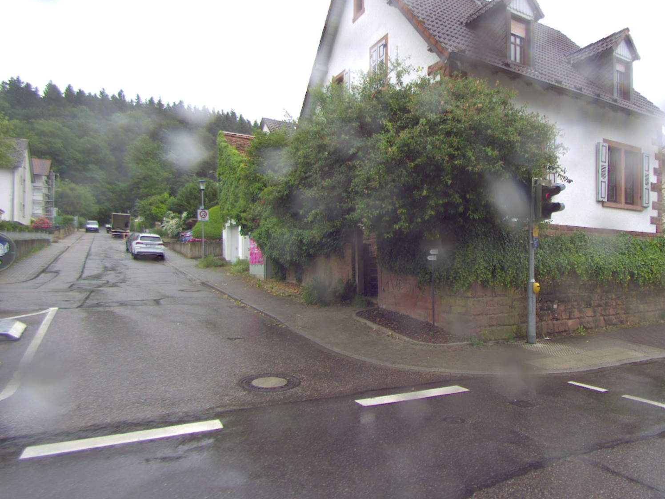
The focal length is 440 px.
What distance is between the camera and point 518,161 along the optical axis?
7.24m

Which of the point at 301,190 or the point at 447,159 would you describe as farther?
the point at 301,190

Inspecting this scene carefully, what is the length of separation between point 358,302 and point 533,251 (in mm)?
4217

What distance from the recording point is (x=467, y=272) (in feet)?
26.0

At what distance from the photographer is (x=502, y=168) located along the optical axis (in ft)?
26.4

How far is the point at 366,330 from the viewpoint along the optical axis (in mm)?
8547

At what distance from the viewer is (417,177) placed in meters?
7.26

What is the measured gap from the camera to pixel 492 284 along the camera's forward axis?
8.32 meters

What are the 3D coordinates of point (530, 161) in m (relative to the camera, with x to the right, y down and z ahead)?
(3.36, -1.44, 7.20)

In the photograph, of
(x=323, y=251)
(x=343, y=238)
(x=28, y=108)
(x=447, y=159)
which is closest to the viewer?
(x=28, y=108)

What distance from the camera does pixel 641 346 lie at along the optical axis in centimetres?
781

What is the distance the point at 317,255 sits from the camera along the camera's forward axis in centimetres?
1345

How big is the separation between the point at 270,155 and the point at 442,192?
1048cm

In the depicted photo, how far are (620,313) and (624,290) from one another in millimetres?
637

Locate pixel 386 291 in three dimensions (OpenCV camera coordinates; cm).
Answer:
(128, 95, 1018)

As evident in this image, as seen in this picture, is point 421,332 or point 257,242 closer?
point 421,332

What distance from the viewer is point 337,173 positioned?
825 cm

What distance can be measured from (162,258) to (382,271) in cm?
2052

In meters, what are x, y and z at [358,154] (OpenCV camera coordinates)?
(0.50, -1.68, 8.11)

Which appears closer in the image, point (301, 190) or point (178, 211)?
point (301, 190)

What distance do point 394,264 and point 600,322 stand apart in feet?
16.6

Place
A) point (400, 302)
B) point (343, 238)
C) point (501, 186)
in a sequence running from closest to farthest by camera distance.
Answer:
point (501, 186)
point (400, 302)
point (343, 238)

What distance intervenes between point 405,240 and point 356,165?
2258mm
